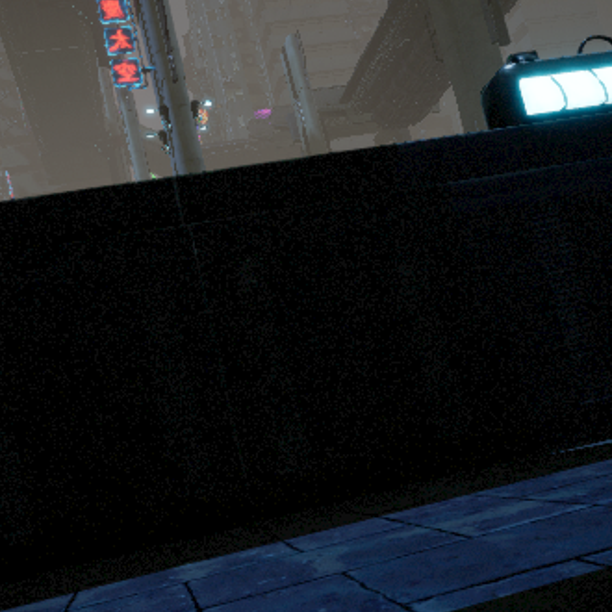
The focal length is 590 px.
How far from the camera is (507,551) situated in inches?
60.2

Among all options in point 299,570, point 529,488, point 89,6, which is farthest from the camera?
point 89,6

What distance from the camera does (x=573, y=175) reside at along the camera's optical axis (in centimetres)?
398

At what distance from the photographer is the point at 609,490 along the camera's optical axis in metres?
2.08

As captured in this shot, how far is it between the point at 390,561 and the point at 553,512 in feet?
1.90

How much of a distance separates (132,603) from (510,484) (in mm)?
1689

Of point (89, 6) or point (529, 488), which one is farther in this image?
point (89, 6)

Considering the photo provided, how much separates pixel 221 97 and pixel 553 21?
36945 millimetres

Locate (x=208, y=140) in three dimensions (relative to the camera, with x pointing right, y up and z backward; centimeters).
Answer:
(-1141, 1797, -6867)

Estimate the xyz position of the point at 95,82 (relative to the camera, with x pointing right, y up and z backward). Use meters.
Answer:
(-16.40, 16.73, -46.41)

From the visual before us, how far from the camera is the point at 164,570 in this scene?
2160 millimetres

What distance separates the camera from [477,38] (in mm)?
21837

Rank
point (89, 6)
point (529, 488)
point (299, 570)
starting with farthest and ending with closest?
point (89, 6) → point (529, 488) → point (299, 570)

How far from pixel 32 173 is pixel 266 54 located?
27513 mm

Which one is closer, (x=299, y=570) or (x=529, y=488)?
(x=299, y=570)

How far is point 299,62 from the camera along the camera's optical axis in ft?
126

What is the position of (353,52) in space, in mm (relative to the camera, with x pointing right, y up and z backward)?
(4160, 25593, -67573)

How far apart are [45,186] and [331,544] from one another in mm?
61651

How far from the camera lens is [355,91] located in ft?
114

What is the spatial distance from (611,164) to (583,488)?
8.28 feet

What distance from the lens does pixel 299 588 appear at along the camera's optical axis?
1.52 metres

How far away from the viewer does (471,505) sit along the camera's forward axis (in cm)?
230
